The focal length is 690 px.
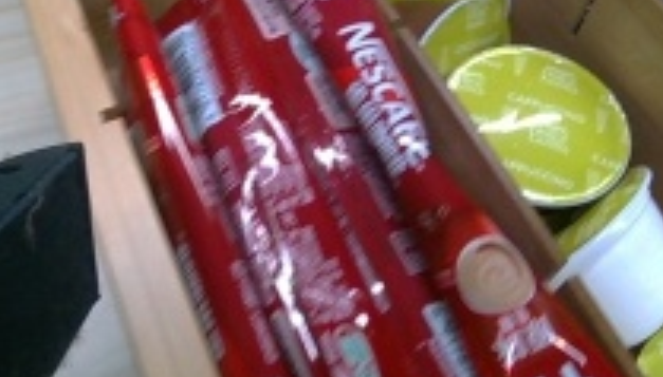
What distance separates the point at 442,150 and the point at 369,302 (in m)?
0.04

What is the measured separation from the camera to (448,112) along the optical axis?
0.15 meters

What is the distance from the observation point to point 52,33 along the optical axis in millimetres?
157

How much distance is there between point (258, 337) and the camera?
0.12 m

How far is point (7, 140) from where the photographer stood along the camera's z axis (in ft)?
0.75

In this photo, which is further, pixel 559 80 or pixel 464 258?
pixel 559 80

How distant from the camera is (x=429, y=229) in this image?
0.431ft

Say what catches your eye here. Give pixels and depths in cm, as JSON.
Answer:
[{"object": "red sachets", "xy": [363, 283], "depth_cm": 13.3}, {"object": "green-lidded capsules", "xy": [540, 125], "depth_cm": 18.8}, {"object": "small white cup", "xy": [636, 264], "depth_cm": 16.4}]

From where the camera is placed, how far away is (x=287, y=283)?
130 millimetres

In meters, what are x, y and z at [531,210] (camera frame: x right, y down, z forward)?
(0.041, 0.004, 0.141)

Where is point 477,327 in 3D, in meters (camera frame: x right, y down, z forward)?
(0.026, 0.025, 0.125)

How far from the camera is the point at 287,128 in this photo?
14.5 cm

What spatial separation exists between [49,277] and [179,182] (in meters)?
0.06

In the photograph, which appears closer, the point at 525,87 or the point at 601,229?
the point at 601,229

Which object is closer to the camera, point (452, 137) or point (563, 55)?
point (452, 137)

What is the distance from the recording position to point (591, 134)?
0.19 meters

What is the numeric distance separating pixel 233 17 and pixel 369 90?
1.64 inches

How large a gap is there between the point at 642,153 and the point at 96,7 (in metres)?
0.17
